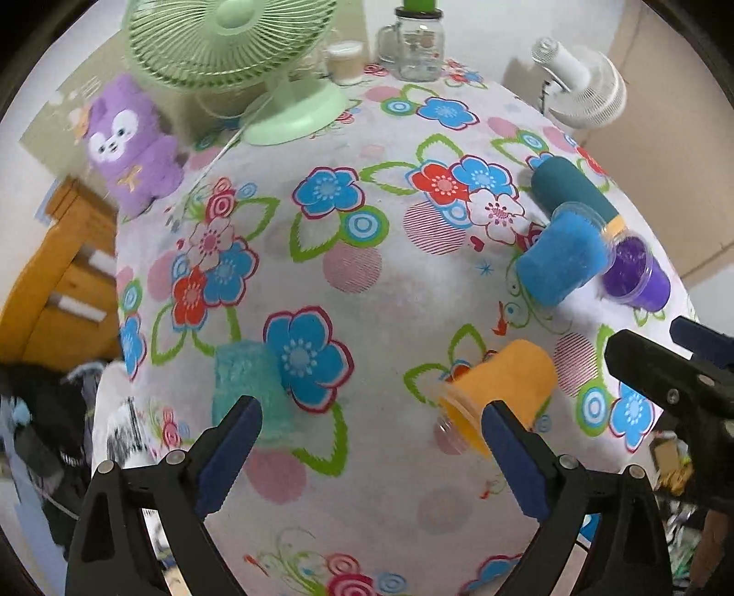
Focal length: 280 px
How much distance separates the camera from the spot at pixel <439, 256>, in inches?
9.8in.
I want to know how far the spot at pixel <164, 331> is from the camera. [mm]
256mm.
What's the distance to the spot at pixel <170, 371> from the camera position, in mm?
243mm.
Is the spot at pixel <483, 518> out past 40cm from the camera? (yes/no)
No.
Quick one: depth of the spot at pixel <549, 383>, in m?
0.170m.
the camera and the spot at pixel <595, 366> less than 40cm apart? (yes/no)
Yes.
